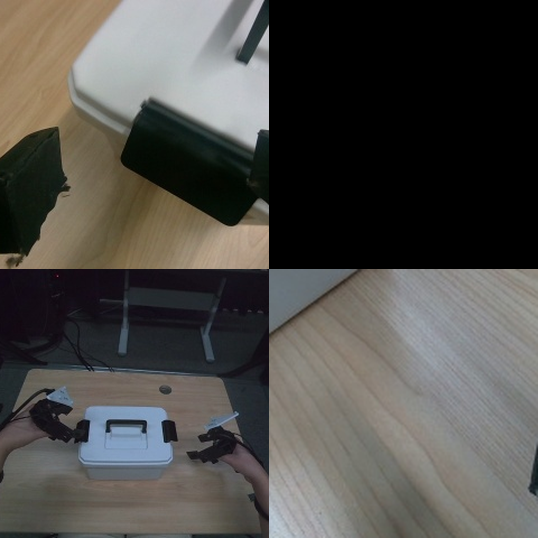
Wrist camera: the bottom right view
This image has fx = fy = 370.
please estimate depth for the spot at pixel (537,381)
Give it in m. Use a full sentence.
In camera coordinates, the spot at pixel (537,381) has a depth of 0.176 metres.
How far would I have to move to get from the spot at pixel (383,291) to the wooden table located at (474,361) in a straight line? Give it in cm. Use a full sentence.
The Euclidean distance from the spot at pixel (383,291) to the wooden table located at (474,361) measures 6.0 centimetres.
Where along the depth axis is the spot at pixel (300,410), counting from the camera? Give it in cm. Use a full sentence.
The spot at pixel (300,410) appears at a camera distance of 17.1 centimetres.
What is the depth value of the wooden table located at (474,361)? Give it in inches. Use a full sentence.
The range from the camera to the wooden table located at (474,361) is 7.1 inches.
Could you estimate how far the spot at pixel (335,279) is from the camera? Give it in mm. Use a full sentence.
The spot at pixel (335,279) has a depth from the camera of 186 millimetres.
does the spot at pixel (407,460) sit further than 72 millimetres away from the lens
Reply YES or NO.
YES
